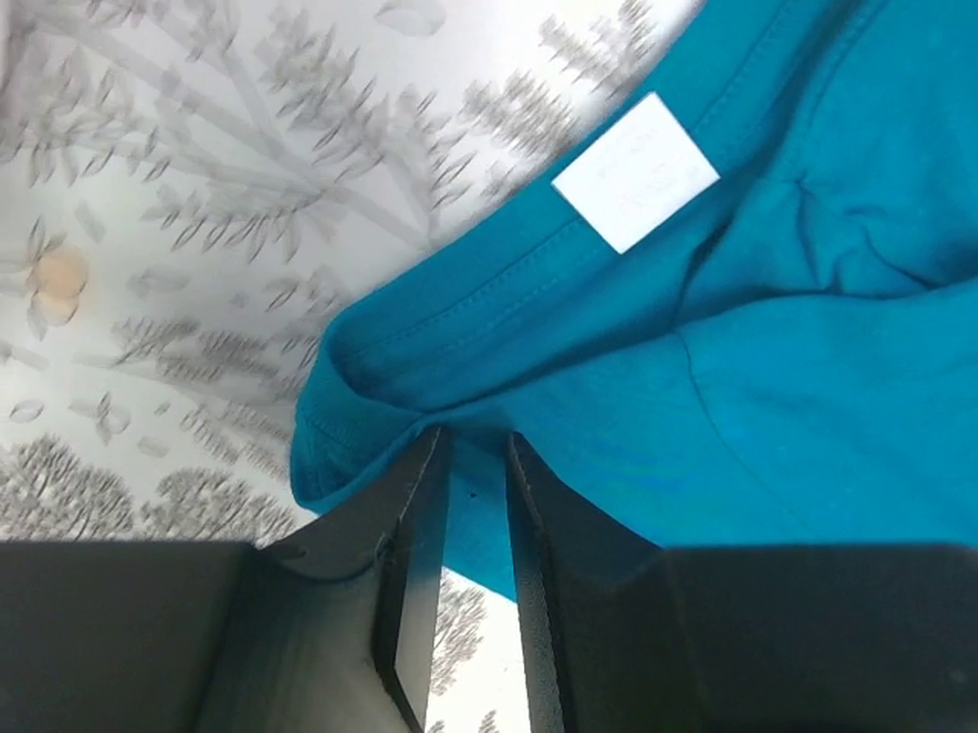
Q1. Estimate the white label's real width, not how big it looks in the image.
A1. roughly 26 millimeters

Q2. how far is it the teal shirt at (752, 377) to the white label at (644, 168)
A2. roughly 56 millimeters

